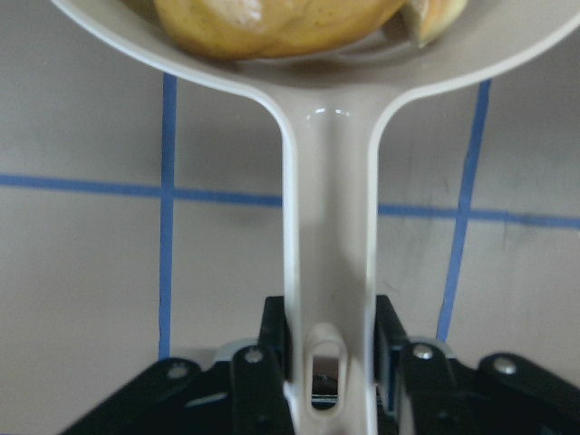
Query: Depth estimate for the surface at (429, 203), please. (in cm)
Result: Roughly 34 cm from the viewpoint.
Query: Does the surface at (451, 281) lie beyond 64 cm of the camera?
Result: no
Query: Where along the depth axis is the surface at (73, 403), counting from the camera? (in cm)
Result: Somewhere near 37 cm.
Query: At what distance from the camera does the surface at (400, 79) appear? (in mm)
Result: 150 mm from the camera.
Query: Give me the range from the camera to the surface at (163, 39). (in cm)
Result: That's 16 cm.
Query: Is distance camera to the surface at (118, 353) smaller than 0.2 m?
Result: no
